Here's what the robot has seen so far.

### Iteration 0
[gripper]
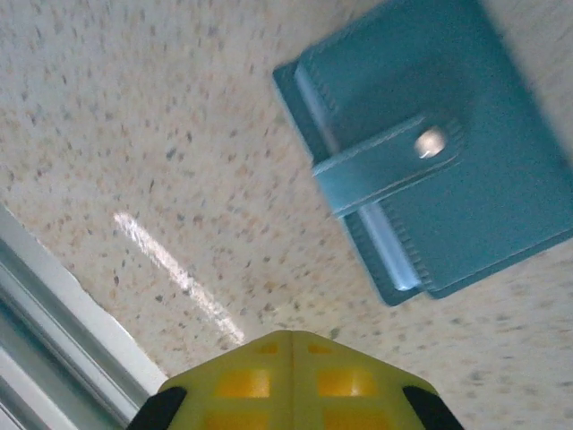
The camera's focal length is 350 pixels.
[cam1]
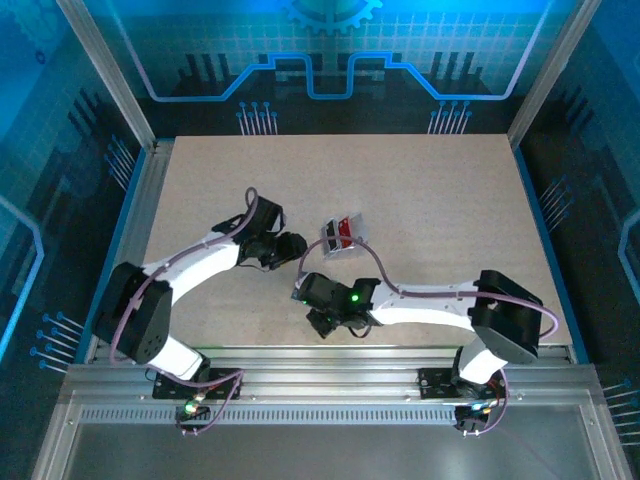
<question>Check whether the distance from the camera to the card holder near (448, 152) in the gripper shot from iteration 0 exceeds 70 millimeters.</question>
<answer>Yes.</answer>
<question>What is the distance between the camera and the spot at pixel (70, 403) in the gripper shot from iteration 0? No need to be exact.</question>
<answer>153 millimeters.</answer>

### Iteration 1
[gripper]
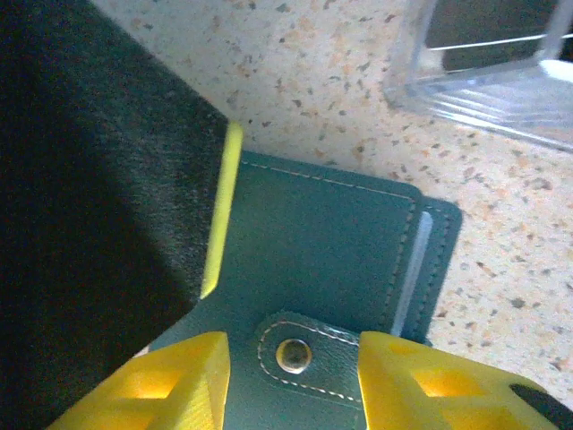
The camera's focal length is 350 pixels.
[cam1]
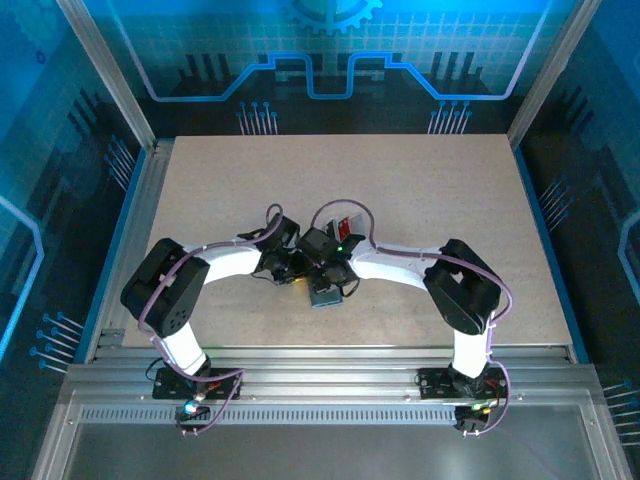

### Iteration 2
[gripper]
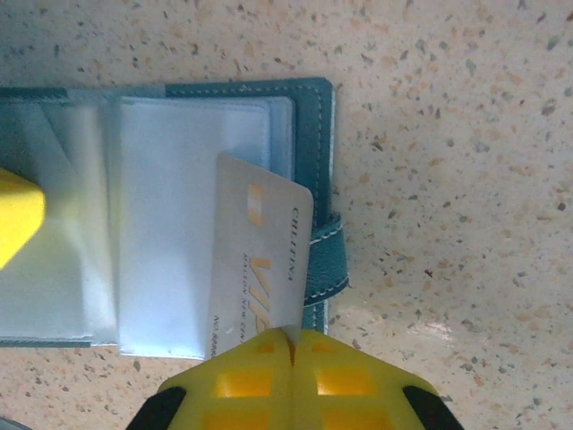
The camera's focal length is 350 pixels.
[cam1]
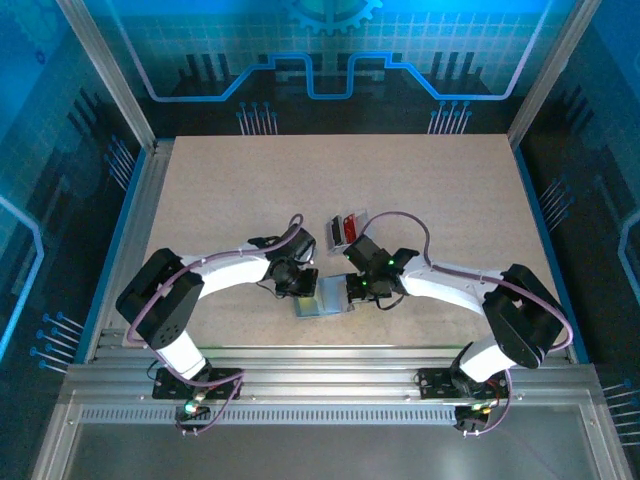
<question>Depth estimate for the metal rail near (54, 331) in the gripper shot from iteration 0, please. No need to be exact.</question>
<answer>158 millimeters.</answer>
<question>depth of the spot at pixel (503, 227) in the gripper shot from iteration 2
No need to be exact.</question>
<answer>103 millimeters.</answer>
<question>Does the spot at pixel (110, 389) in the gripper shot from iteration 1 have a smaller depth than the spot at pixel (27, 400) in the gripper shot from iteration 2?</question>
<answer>Yes.</answer>
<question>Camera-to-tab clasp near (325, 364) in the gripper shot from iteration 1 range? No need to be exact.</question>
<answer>96 millimeters.</answer>
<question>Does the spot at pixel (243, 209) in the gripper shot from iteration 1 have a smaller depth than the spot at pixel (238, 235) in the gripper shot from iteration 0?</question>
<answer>Yes.</answer>
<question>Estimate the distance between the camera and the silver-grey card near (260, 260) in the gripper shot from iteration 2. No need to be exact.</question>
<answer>98 millimeters.</answer>
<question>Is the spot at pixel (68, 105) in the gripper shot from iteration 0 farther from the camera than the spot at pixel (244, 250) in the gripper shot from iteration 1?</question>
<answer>Yes.</answer>
